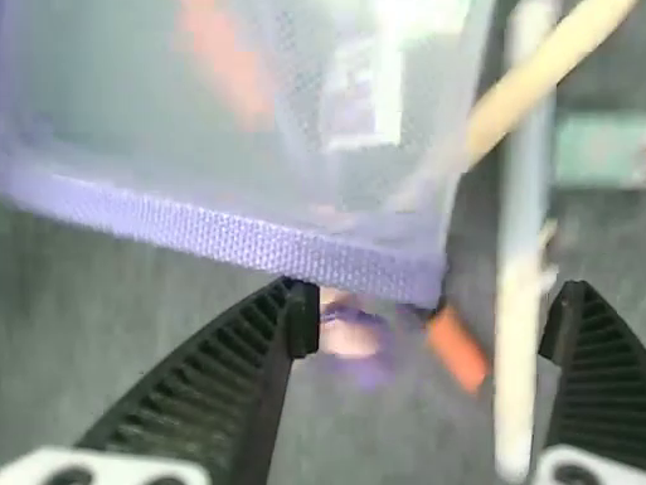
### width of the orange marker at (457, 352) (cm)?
1.3 centimeters

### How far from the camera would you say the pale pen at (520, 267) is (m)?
0.162 meters

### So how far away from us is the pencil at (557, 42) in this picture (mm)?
145 millimeters

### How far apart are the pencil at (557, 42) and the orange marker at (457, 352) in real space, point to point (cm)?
9.2 centimeters

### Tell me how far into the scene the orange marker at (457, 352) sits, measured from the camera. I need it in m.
0.169 meters

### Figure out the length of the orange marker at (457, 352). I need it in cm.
2.6 centimeters

